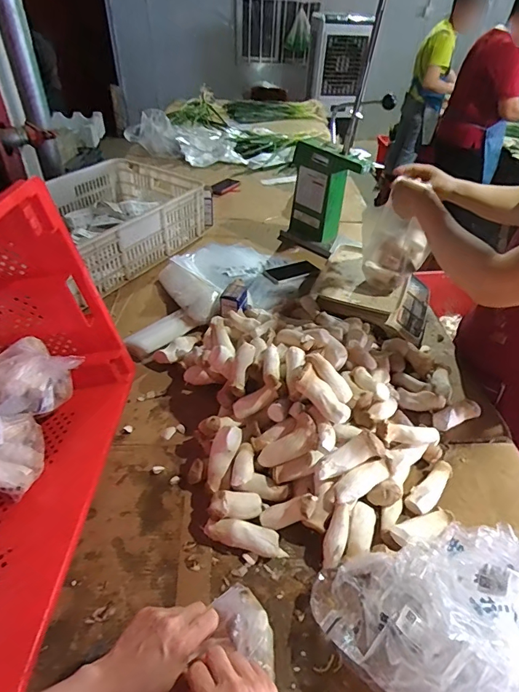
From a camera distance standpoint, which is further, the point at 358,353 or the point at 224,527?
the point at 358,353

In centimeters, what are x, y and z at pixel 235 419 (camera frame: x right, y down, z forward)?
(-4.1, 12.8, 72.1)

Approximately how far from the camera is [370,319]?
98.4cm

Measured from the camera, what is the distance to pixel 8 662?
0.512 m

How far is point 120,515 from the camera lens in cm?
66.0

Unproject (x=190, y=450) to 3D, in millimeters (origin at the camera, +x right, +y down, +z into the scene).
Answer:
(-124, 189, 745)

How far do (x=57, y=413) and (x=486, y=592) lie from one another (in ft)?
2.369

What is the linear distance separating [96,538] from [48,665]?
155 millimetres

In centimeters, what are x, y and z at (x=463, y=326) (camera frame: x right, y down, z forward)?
(48.5, -4.6, 98.5)

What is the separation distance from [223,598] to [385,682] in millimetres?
197

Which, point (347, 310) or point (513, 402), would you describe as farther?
point (347, 310)

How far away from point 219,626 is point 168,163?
71.83 inches

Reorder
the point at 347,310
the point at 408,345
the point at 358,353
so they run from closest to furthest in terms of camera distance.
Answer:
the point at 358,353, the point at 408,345, the point at 347,310

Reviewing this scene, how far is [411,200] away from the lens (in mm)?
807

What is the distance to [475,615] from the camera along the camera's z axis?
1.417 ft

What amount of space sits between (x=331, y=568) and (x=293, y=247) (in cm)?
97.7

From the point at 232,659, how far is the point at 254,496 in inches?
9.67

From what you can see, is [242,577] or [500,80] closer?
[242,577]

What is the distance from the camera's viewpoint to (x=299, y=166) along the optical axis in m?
1.248

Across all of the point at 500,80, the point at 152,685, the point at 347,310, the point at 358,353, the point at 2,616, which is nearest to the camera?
the point at 152,685

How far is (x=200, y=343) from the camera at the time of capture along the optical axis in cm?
93.2

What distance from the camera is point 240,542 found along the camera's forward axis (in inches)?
24.05

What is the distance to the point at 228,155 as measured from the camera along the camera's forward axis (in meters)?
1.896
